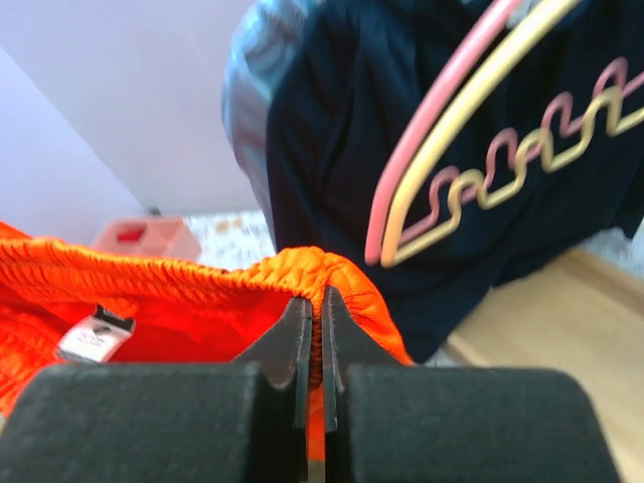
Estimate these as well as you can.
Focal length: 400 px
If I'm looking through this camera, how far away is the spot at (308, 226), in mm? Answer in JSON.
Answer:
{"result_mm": 416}
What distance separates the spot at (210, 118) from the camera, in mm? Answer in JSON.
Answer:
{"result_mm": 797}
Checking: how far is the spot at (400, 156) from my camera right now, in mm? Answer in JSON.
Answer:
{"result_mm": 220}
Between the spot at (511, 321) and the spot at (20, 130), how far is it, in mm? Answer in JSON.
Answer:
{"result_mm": 942}
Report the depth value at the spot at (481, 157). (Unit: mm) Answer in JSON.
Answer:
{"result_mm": 391}
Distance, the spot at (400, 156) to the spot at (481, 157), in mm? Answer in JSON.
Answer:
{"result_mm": 210}
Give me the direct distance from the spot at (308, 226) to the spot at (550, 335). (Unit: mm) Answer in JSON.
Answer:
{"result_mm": 364}
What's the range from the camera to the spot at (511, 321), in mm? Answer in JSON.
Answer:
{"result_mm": 548}
